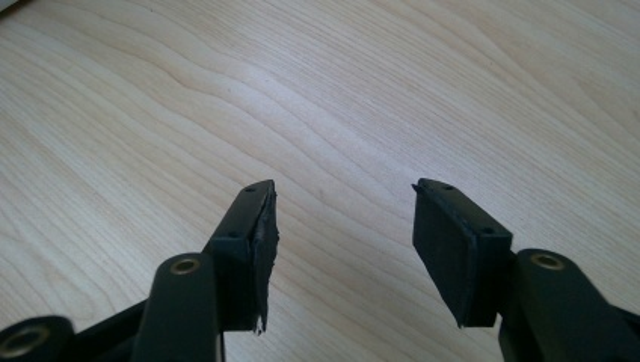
How far off is the spot at (587, 107) from the spot at (320, 213), in centimetres?
15.4

Of the spot at (587, 107) and the spot at (79, 266), which has the smaller depth?
spot at (79, 266)

Give the 3D distance separating the spot at (79, 266) and the spot at (325, 122). (Unit: centimetres)
13.6

